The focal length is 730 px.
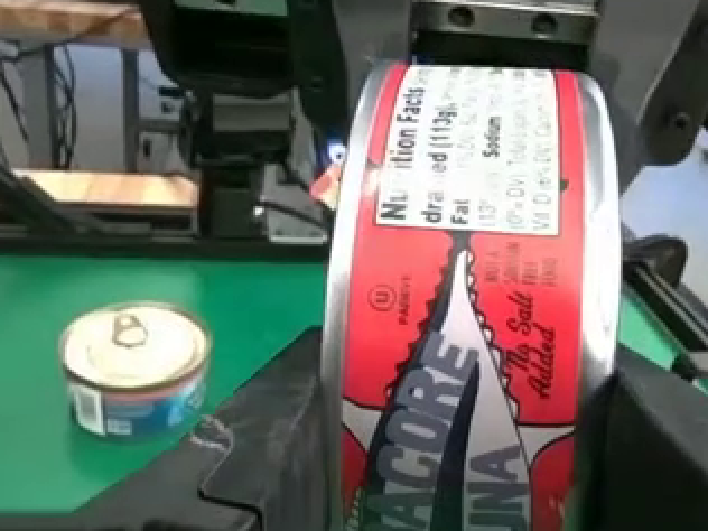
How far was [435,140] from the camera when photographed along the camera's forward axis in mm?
92

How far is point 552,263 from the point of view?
3.28 inches

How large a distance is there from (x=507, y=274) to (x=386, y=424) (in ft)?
0.073

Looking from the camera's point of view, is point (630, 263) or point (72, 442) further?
point (630, 263)

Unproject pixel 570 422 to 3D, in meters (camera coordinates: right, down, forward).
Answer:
(0.025, 0.018, 0.084)

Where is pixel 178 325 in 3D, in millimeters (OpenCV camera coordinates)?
(-109, 37, 463)

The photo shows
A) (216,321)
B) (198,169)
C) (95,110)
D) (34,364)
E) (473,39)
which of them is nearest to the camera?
(473,39)

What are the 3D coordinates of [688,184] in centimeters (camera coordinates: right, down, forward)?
(165.3, -39.8, 351.0)

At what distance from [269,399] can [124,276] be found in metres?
0.534

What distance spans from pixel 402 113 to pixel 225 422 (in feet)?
0.148

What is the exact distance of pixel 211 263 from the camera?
2.027ft

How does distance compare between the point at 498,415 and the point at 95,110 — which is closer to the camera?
the point at 498,415

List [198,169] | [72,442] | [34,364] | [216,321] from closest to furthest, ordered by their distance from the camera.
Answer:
[72,442] < [34,364] < [216,321] < [198,169]

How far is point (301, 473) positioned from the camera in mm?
73

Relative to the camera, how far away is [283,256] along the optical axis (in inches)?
24.85

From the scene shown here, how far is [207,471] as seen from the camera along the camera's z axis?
0.215ft

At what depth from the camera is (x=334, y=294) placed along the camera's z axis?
3.44 inches

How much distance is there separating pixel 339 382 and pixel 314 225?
577mm

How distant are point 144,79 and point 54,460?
276.2cm

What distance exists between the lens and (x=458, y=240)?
0.085m

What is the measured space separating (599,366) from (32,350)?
47.6cm

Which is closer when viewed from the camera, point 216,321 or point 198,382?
point 198,382

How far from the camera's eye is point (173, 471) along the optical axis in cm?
6.6
